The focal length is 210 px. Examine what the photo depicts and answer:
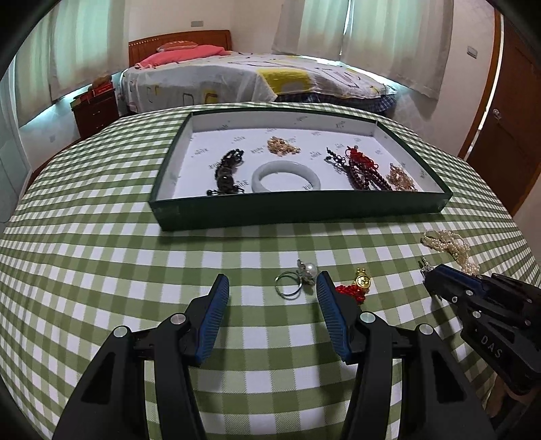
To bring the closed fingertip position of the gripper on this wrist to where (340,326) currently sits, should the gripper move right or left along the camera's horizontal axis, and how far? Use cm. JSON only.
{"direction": "right", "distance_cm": 2.8}

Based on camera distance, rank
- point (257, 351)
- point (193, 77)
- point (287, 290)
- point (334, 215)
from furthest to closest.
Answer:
point (193, 77) > point (334, 215) > point (287, 290) > point (257, 351)

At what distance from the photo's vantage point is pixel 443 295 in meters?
0.12

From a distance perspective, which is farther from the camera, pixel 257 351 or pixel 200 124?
pixel 200 124

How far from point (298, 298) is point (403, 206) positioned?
0.485 feet

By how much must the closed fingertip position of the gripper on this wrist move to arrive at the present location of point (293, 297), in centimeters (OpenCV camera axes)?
(1.4, 1.3, 0.4)

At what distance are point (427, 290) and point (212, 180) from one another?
0.773ft

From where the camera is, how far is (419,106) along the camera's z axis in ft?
3.77

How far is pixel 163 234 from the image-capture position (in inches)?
6.22

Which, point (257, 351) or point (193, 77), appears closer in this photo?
point (257, 351)

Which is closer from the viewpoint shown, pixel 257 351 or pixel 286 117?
pixel 257 351

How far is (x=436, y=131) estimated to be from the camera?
115.9cm

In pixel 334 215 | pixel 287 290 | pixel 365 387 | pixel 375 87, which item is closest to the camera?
pixel 365 387

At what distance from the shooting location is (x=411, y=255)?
0.17 meters

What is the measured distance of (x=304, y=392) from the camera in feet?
0.30

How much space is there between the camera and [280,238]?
0.17 meters

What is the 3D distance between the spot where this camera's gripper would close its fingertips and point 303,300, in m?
0.03

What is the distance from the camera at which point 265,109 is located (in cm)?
28.4

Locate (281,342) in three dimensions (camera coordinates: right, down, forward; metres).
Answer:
(0.005, 0.071, 0.113)

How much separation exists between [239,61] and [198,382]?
3.216 feet

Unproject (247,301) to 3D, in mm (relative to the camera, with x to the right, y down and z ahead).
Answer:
(-17, 49, 129)

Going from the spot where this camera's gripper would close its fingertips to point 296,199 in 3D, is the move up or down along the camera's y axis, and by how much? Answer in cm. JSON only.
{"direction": "up", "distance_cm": 5.5}

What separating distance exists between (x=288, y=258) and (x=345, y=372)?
92mm

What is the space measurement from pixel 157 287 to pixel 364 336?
133 millimetres

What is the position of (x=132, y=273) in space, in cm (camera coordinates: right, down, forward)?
(-10.9, 3.7, 13.0)

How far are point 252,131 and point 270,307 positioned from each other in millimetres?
259

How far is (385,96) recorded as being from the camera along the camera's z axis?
1.13 m
